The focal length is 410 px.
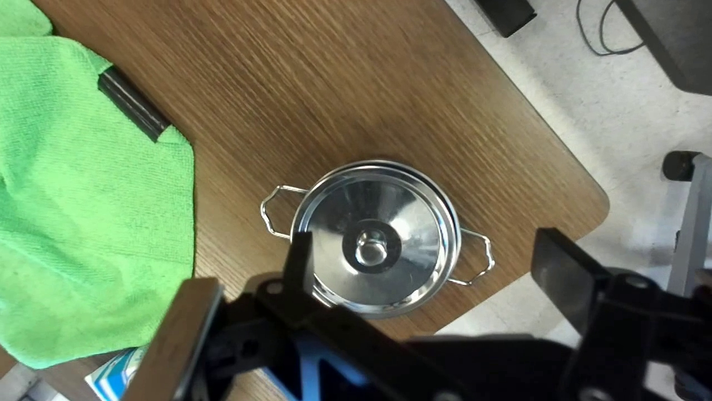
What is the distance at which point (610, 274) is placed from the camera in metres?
0.130

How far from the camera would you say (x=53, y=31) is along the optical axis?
0.258 meters

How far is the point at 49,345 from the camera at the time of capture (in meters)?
0.327

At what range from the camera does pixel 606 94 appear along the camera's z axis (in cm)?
85.2

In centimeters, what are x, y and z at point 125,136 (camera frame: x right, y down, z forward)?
(-15.3, -4.3, 27.1)

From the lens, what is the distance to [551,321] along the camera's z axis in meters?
1.032

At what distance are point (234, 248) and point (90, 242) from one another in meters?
0.109

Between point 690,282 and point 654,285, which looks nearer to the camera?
point 654,285

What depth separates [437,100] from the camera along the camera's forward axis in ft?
0.786

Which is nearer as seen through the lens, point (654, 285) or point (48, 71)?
point (654, 285)

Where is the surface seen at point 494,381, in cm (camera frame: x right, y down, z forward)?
(2.8, 3.7, 8.3)

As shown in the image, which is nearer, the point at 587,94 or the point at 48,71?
the point at 48,71

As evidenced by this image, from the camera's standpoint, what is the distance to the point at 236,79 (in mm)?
252

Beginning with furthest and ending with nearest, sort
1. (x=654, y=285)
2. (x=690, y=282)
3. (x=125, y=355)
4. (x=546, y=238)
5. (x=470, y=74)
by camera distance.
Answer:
(x=690, y=282) → (x=125, y=355) → (x=470, y=74) → (x=546, y=238) → (x=654, y=285)

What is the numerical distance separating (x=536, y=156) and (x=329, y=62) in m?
0.135

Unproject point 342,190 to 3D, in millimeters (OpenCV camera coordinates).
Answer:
(-8, -6, 243)

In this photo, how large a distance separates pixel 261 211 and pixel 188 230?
0.058m

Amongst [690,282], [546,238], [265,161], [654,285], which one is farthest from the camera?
[690,282]

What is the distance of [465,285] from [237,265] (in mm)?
162

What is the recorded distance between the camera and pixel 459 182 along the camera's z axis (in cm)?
25.4

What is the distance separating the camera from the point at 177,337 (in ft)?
0.305

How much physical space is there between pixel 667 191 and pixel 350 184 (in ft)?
3.118

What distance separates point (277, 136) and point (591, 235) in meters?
0.923
